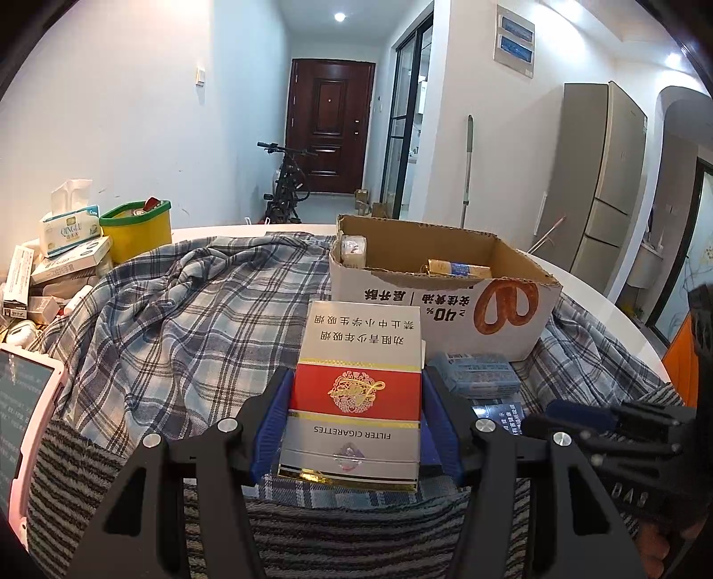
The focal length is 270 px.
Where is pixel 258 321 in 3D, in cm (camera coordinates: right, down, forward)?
(-10.4, 2.2, 27.8)

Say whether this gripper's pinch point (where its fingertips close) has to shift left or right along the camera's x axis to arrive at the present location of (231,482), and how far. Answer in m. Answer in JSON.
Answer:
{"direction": "left", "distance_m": 0.031}

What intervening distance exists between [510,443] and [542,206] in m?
2.13

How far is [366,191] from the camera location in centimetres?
329.7

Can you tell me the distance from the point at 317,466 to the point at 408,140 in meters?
2.61

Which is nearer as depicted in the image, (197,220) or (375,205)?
(197,220)

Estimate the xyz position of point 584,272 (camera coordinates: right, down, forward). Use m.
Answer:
(1.486, -0.186, 1.314)

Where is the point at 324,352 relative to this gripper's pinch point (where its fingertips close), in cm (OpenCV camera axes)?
(-1.4, -1.2, -1.1)

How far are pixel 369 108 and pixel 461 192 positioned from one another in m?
2.84

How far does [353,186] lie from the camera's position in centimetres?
396.7

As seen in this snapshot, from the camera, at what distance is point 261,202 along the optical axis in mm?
2522

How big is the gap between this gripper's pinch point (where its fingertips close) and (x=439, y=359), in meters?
0.12

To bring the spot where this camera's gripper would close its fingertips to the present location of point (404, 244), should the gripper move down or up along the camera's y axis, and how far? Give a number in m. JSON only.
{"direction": "up", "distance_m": 0.100}

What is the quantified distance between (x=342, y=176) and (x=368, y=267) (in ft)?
13.10

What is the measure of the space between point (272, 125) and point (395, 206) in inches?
66.01

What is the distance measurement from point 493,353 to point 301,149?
4118 mm

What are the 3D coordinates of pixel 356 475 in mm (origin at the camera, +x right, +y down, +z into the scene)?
(0, 67, 90)

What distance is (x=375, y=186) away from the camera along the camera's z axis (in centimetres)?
324.5

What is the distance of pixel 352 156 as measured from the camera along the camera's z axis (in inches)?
145.37

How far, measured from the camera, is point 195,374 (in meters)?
0.20

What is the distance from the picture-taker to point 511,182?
1472mm

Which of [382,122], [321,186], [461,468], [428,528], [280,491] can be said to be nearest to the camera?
[461,468]

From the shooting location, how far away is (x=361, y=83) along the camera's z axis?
3046 mm

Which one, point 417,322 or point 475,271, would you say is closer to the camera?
point 417,322

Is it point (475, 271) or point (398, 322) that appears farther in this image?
point (475, 271)

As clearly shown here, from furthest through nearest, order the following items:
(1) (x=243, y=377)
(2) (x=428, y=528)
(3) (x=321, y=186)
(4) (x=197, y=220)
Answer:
(3) (x=321, y=186), (4) (x=197, y=220), (1) (x=243, y=377), (2) (x=428, y=528)

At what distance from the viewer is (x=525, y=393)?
0.22 meters
